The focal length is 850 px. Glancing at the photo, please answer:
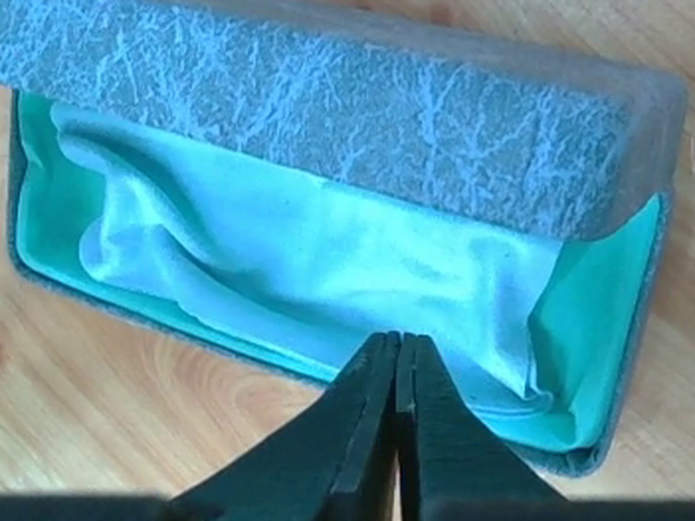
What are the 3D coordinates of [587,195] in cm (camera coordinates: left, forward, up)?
(-2.6, 9.2, 0.7)

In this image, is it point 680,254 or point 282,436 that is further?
point 680,254

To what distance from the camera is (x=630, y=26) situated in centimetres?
16.2

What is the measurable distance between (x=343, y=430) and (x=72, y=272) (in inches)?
5.86

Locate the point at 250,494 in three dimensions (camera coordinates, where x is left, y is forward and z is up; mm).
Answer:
(9, 81, -22)

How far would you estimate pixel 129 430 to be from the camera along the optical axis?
9.92 inches

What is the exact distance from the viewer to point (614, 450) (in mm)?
183

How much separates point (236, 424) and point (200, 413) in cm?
1.2

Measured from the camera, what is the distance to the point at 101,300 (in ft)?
0.736

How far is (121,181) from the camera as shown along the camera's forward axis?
0.215 meters

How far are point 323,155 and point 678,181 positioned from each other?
9.1 cm

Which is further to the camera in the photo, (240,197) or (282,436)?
(240,197)

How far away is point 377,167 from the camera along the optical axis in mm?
101

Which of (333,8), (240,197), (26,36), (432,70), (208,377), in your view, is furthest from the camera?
(208,377)

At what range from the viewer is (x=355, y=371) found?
4.82 inches

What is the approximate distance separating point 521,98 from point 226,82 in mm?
38

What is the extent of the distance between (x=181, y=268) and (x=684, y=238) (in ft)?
0.389

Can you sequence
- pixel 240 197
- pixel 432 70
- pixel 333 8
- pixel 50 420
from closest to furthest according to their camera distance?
pixel 432 70 → pixel 333 8 → pixel 240 197 → pixel 50 420

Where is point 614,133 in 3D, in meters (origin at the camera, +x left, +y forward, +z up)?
(-0.029, 0.091, 0.014)

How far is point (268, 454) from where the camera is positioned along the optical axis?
93 millimetres

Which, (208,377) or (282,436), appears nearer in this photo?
(282,436)

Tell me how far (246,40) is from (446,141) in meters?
0.029

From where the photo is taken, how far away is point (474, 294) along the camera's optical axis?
179 mm
